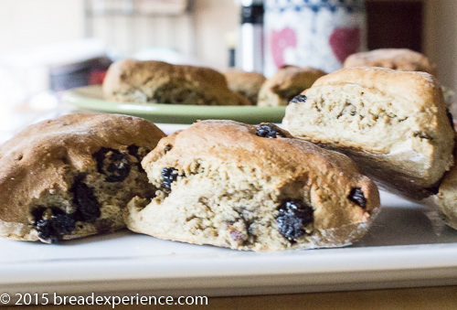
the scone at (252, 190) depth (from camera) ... 0.282 m
